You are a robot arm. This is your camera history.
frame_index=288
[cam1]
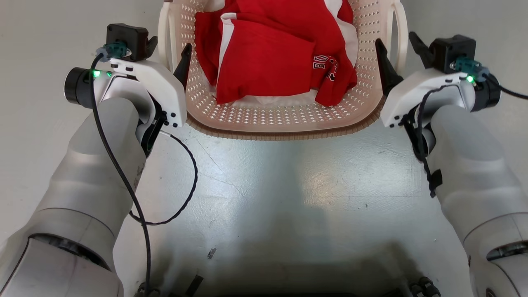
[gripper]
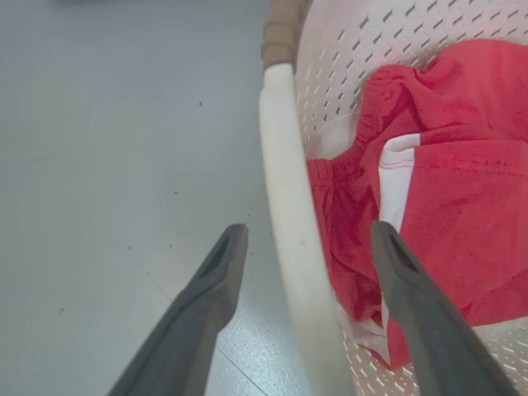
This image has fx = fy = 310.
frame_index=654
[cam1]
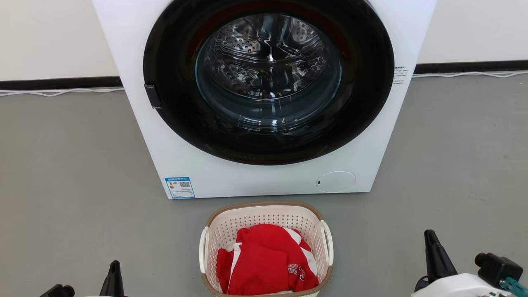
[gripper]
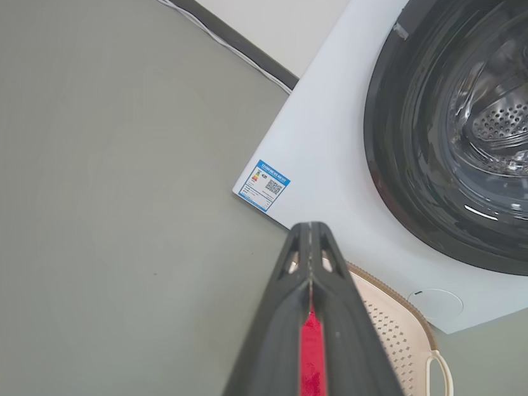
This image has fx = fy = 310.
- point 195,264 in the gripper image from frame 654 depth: 21.2in
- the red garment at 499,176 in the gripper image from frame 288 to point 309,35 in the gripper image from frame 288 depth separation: 1.3in
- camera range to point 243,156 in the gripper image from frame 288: 8.9in
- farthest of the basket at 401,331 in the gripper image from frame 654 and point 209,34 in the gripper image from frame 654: point 209,34 in the gripper image from frame 654
